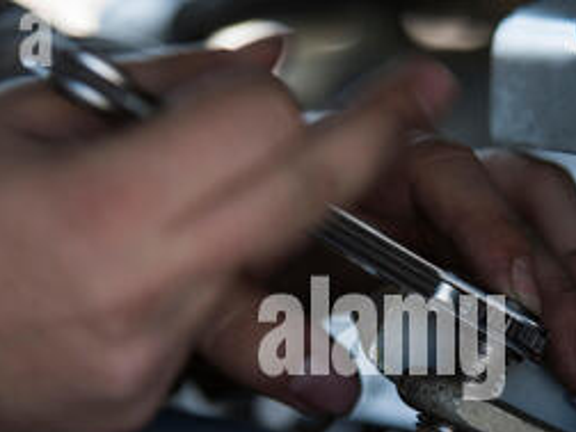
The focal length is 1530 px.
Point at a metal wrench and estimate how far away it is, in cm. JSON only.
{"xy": [332, 232], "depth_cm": 43.2}
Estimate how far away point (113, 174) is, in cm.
36.9
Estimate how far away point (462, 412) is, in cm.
46.8
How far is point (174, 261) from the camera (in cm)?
37.6
